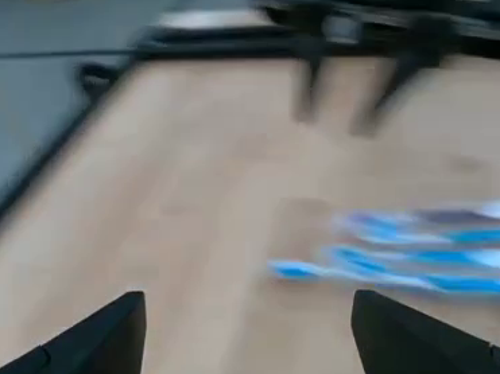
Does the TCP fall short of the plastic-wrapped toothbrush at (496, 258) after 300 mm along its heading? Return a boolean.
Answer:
False
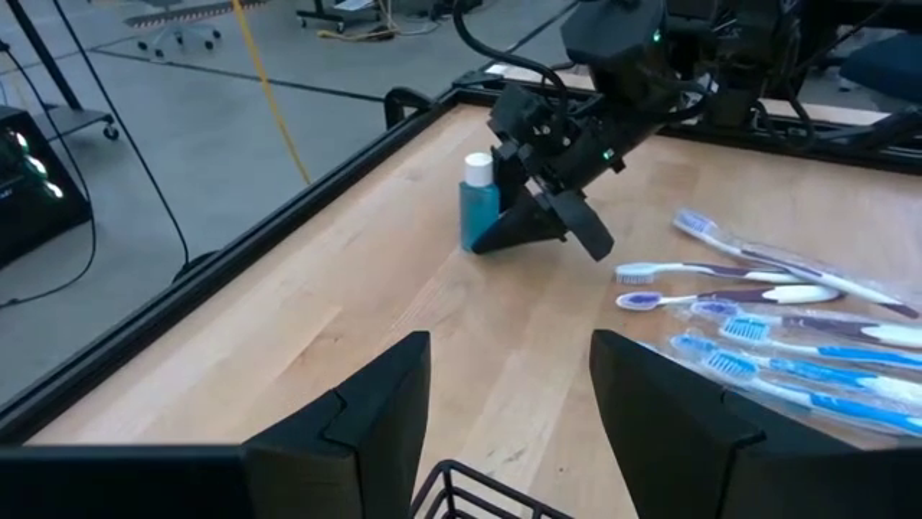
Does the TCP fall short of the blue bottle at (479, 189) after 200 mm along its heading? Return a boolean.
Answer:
True
